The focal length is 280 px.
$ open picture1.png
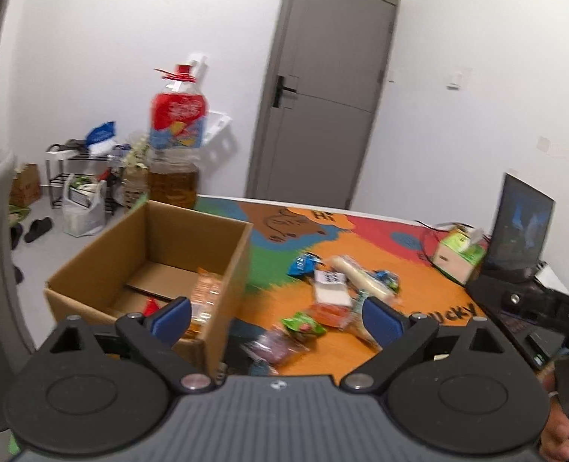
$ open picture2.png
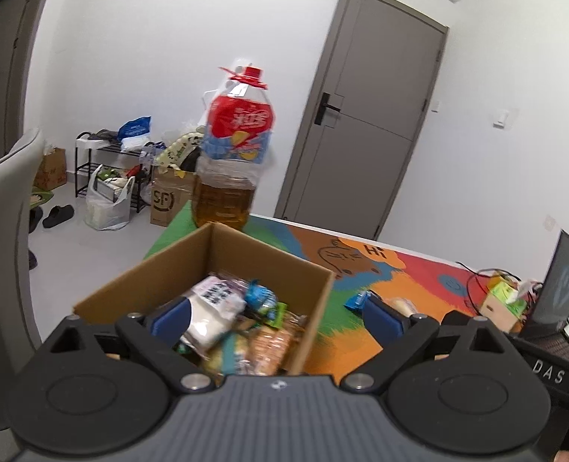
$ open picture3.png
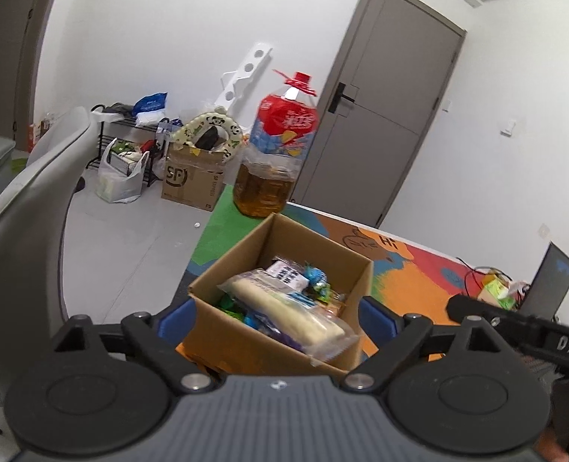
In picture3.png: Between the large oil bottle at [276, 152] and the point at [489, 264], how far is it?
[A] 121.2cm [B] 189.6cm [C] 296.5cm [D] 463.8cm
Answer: [A]
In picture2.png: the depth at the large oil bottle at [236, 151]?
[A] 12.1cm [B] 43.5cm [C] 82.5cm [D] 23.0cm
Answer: [B]
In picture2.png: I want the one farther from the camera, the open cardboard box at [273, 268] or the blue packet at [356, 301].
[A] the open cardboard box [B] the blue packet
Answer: [B]
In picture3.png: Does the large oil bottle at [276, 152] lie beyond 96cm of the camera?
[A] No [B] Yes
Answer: [A]
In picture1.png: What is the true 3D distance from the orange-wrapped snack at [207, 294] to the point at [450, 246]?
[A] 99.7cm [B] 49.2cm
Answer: [B]
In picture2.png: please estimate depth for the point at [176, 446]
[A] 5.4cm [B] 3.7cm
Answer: [B]
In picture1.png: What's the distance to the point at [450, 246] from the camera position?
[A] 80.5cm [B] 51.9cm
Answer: [B]
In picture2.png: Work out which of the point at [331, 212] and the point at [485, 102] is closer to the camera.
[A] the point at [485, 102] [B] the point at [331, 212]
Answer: [A]
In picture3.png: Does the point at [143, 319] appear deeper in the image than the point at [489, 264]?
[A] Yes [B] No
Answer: [B]
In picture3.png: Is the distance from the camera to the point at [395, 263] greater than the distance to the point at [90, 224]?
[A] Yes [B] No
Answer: [B]
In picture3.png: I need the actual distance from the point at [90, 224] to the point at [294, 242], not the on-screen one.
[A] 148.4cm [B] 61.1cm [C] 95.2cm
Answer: [A]
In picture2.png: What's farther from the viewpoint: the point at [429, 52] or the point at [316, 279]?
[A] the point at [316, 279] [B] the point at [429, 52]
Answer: [B]
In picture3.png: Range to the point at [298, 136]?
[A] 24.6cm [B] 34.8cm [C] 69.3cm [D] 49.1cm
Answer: [D]
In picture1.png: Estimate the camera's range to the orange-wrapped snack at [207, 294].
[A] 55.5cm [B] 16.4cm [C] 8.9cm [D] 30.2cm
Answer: [D]
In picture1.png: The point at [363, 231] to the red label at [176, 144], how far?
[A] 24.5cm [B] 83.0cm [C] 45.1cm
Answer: [C]
